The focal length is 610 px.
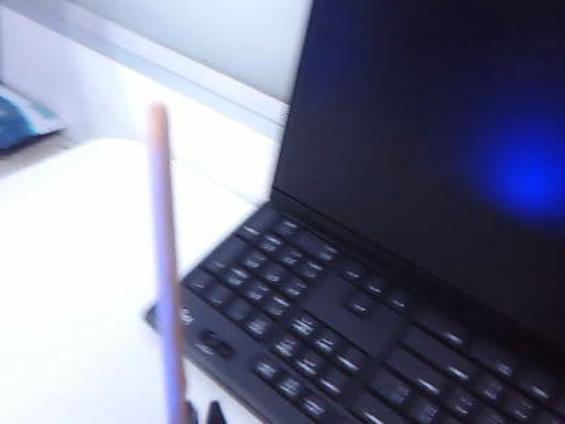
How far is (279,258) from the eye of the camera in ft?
1.546

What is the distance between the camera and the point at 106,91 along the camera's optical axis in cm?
65.4

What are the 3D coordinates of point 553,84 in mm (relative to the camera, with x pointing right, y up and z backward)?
(139, 66, -318)

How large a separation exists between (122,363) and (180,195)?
0.199m

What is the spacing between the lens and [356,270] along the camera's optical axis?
18.25 inches

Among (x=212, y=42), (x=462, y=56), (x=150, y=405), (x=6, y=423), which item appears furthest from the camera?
(x=212, y=42)

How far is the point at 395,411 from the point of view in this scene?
0.395 metres

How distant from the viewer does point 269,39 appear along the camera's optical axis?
0.535 meters

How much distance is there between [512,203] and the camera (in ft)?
1.186

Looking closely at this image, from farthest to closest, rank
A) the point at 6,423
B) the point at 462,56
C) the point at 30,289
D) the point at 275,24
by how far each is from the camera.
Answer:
the point at 275,24, the point at 30,289, the point at 6,423, the point at 462,56

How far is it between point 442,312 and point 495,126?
151 millimetres

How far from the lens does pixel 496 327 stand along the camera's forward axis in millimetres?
416

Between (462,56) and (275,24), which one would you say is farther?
(275,24)

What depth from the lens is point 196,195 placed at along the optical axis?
0.586m

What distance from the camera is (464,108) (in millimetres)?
351

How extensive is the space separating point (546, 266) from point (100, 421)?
28.2cm

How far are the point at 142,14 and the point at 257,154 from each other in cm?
18.8

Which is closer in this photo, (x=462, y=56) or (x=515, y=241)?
(x=462, y=56)

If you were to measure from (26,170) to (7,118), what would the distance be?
0.523 ft

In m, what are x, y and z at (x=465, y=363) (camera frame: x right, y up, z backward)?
(0.119, -0.098, -0.415)

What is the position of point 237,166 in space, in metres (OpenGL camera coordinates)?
(-0.044, 0.044, -0.595)

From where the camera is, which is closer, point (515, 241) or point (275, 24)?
point (515, 241)

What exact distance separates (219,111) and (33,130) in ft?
0.812
